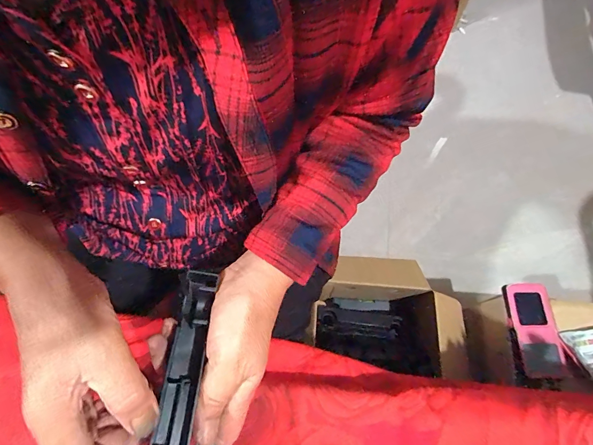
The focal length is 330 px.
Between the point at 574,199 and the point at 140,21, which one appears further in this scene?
the point at 574,199

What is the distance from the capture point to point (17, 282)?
200 millimetres

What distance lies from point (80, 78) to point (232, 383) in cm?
20.5

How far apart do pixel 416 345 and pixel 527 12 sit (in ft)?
4.162

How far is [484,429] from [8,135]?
427mm

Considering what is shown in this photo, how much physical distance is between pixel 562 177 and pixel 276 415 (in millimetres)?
1167

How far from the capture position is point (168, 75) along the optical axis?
7.05 inches

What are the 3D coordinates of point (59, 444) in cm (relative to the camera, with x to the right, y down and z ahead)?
(-13.4, 12.5, 18.9)

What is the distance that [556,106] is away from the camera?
113.2 cm

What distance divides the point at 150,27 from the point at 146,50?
0.015 metres

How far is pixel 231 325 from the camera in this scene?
0.235 m

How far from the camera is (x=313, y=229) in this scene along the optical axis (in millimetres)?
271

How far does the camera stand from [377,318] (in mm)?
752

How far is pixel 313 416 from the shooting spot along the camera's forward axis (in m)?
0.295

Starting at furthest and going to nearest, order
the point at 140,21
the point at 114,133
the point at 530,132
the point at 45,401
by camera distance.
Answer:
the point at 530,132
the point at 114,133
the point at 45,401
the point at 140,21

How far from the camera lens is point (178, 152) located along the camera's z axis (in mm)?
228

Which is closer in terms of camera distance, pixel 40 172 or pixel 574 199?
pixel 40 172

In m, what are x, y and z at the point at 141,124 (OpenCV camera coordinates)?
(-0.098, -0.061, 0.211)

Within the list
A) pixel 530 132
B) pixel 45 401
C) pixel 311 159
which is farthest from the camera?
pixel 530 132

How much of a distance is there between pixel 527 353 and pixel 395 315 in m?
0.241

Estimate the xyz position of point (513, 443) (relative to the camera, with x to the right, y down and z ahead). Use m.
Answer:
(0.194, 0.197, 0.299)

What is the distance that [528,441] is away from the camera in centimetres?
30.0

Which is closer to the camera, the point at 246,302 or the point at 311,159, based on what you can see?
the point at 246,302
